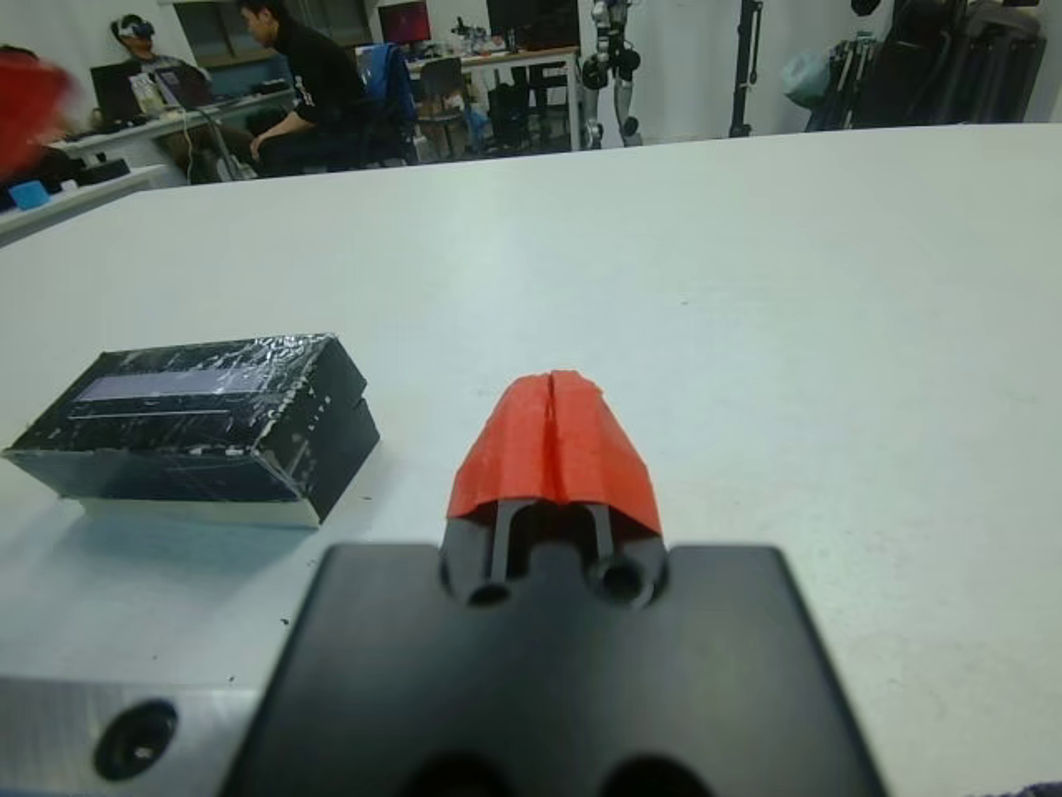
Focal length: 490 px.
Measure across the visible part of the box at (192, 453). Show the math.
True size ≈ 6.3 cm
Opposite edges: (192, 344), (192, 517)
Size in pixels = 517 - 344 = 173 px
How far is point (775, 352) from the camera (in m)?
0.229
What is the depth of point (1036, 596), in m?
0.122
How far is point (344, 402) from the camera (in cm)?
17.8
